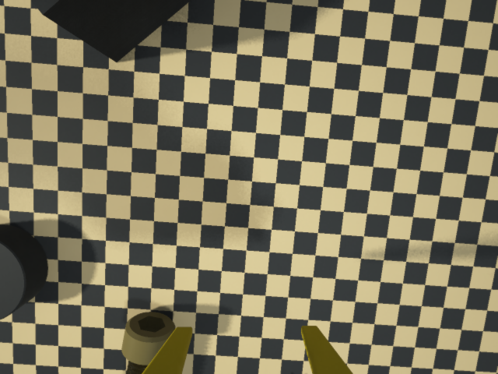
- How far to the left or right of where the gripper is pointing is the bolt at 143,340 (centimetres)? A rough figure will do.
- left by 6cm
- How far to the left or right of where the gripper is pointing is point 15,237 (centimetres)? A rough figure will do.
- left by 14cm
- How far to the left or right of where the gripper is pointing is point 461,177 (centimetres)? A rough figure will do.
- right by 14cm
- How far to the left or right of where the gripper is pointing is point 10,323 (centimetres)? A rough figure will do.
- left by 16cm
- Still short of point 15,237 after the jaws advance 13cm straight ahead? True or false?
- false
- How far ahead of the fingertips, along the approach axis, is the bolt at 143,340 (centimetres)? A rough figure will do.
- ~4cm
